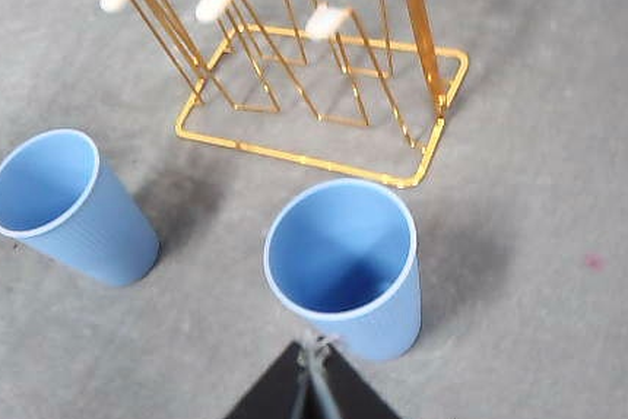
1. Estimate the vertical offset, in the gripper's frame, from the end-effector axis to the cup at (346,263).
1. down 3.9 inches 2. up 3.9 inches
1
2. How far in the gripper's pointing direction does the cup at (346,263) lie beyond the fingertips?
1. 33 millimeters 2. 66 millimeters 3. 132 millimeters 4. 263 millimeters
4
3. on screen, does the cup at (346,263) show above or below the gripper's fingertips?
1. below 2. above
2
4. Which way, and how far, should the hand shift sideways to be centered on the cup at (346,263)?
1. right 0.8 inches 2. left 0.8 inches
1
